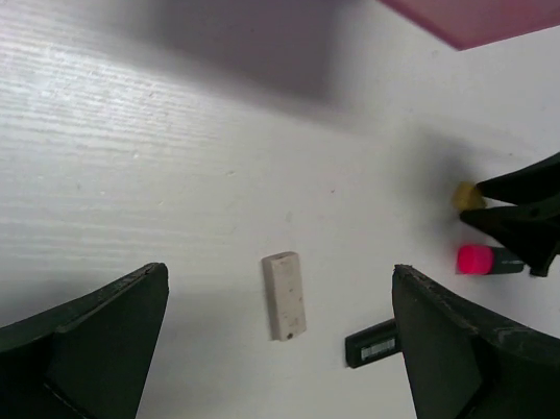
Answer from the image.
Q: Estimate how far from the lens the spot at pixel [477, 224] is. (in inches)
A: 13.8 in.
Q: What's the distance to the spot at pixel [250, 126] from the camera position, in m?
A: 0.246 m.
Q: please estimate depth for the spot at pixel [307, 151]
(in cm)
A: 26.9 cm.
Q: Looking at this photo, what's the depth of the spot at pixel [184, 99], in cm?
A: 22.4 cm.
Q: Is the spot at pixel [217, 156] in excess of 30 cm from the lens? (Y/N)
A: N.
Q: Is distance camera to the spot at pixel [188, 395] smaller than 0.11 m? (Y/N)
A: N.
